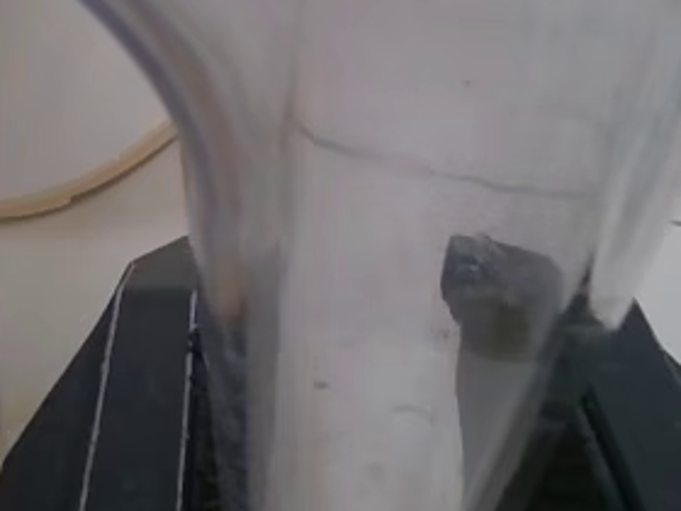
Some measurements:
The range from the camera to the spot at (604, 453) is 70 mm.
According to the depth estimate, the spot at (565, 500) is 71 mm from the camera.
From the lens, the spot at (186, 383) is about 68 mm away.
